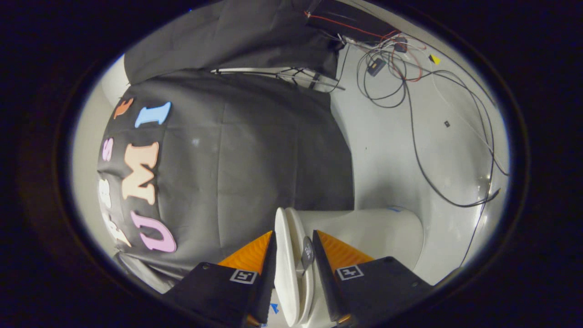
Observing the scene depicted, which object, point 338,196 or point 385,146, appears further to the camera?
point 338,196

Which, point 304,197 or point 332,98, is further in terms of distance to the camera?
point 332,98

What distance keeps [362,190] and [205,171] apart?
0.60m

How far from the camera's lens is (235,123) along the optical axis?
0.53 meters

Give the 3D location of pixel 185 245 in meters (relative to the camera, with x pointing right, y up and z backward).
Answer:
(-0.545, -0.442, -0.458)

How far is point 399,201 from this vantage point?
1.010ft

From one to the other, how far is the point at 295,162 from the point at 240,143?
0.23 metres

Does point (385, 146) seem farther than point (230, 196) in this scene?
No

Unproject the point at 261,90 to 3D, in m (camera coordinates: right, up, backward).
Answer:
(-0.163, 0.424, -0.598)

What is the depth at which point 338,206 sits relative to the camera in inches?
21.68

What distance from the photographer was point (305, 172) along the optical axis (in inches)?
22.49

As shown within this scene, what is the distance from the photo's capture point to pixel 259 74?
0.67 m

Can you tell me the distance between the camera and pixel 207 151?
0.51m

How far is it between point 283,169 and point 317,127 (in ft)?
0.85

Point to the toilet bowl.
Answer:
(378, 232)

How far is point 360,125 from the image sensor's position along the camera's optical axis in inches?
19.85

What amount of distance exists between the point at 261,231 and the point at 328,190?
1.063 ft

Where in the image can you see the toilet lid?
(283, 255)

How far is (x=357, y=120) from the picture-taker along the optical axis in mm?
522
